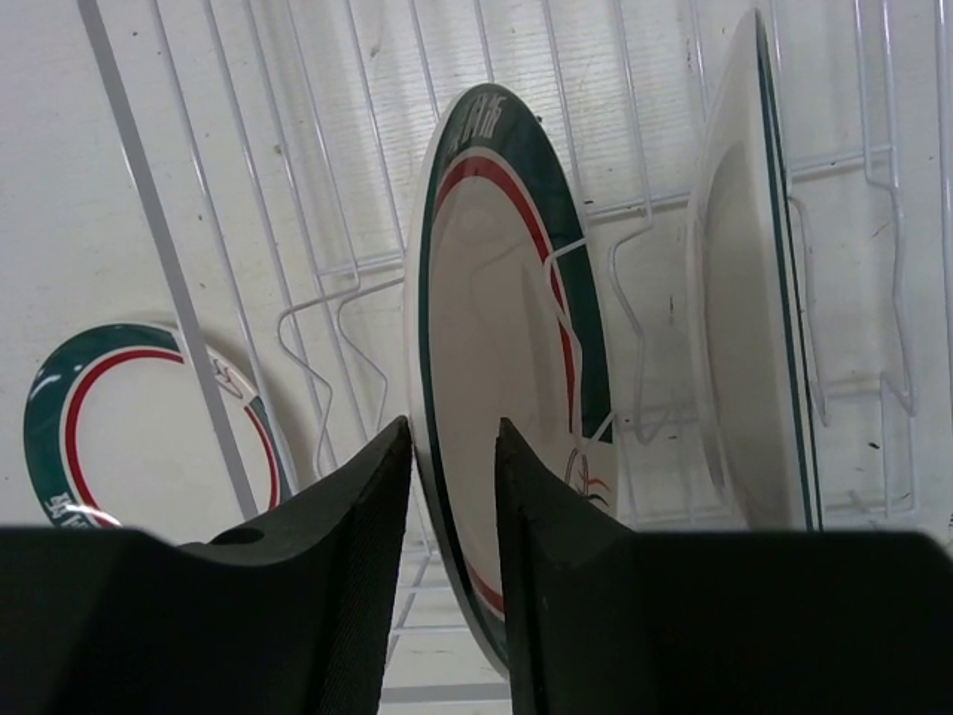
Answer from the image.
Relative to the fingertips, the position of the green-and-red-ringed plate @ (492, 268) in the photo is higher.
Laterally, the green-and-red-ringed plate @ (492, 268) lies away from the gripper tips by 0.01 metres to the right.
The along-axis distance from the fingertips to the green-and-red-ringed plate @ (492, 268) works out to 0.06 metres.
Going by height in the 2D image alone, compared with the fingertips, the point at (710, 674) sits lower.
